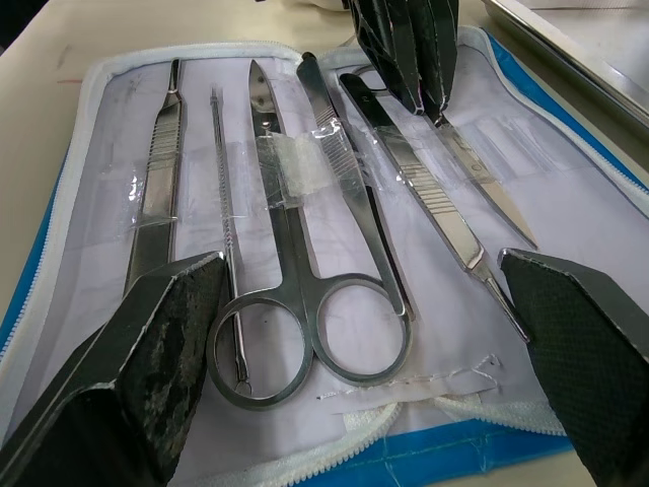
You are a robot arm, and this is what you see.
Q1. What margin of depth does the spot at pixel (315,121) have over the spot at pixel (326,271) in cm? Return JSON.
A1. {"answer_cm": 4}

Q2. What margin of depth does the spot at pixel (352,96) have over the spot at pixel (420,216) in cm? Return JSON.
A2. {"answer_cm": 4}

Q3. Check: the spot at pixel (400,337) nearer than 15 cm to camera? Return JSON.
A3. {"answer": true}

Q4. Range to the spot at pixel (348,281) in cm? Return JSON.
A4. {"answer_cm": 10}

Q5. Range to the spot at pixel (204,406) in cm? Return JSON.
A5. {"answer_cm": 8}

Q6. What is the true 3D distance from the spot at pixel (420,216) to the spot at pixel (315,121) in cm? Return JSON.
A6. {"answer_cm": 6}

